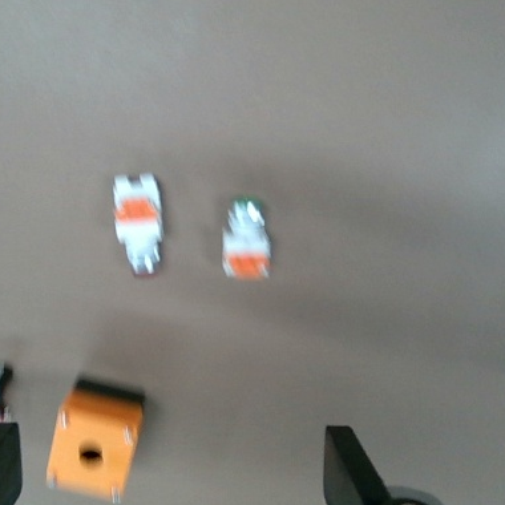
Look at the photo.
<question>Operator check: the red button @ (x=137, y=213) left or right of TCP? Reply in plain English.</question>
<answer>Compared with the jaws, the red button @ (x=137, y=213) is off to the left.</answer>
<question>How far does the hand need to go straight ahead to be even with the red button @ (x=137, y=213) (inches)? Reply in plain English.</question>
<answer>Along the gripper's pointing direction, the red button @ (x=137, y=213) lies ahead of the fingertips by 10.9 in.</answer>
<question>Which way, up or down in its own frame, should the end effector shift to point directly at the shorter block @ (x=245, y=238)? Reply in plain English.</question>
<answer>In gripper coordinates, the vertical direction toward the shorter block @ (x=245, y=238) is up.</answer>
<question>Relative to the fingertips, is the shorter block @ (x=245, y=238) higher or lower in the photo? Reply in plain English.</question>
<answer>In the photo, the shorter block @ (x=245, y=238) appears higher than the fingertips.</answer>
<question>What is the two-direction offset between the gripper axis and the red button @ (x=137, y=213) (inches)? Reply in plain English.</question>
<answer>Aligning the claw with the red button @ (x=137, y=213) in the gripper's own frame takes 1.8 in to the left and 3.0 in up.</answer>
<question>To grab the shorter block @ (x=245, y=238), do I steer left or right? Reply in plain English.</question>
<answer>To bring the tool in line with the shorter block @ (x=245, y=238), nudge it right.</answer>
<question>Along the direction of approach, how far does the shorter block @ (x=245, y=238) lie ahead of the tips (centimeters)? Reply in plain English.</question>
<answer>Only counting the approach direction, the shorter block @ (x=245, y=238) is forward of the fingertip plane by 27.9 cm.</answer>
